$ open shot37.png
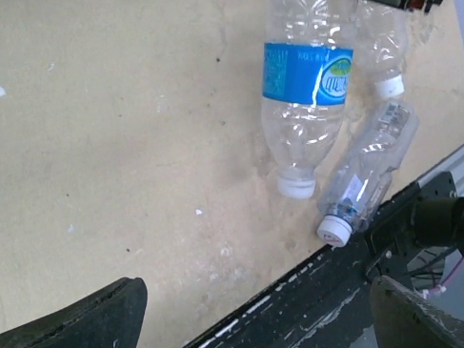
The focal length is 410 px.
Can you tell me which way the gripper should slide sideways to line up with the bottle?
right
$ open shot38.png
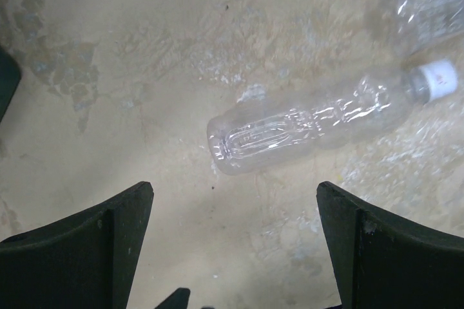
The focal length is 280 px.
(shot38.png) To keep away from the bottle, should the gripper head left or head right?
left
